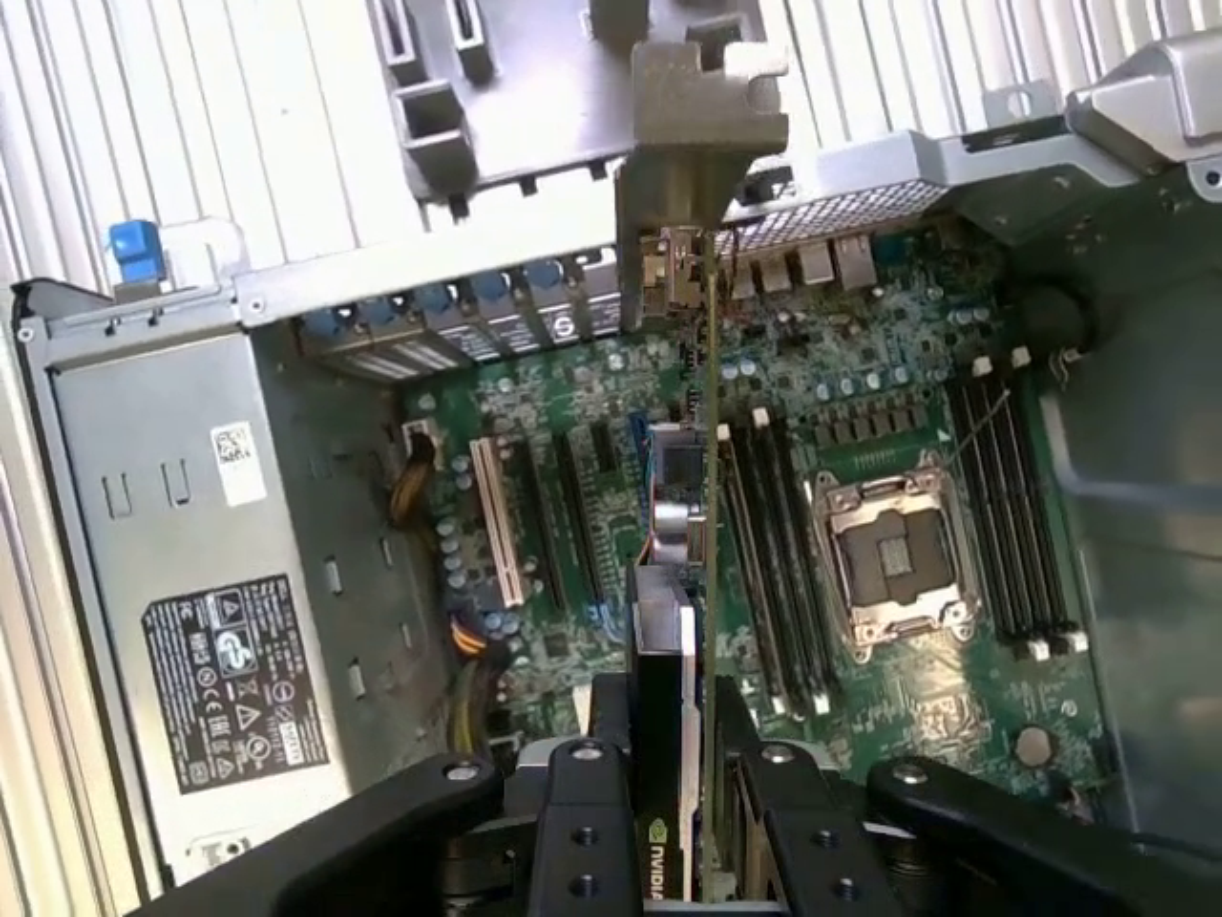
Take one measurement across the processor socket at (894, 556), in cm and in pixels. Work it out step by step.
Physical size ≈ 8.2 cm
Edge pixels: (879, 480), (911, 635)
Size in the image = √((911 - 879)² + (635 - 480)²) = 158 px
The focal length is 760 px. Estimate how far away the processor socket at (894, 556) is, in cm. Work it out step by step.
Depth = focal length × physical size / size in the image = 760 × 8.2 / 158 = 39.4 cm
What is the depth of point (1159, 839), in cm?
36.5
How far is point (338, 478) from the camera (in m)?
0.297
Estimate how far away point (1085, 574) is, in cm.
38.3
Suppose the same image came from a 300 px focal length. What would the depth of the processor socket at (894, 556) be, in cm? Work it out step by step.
Depth = focal length × physical size / size in the image = 300 × 8.2 / 158 = 15.6 cm
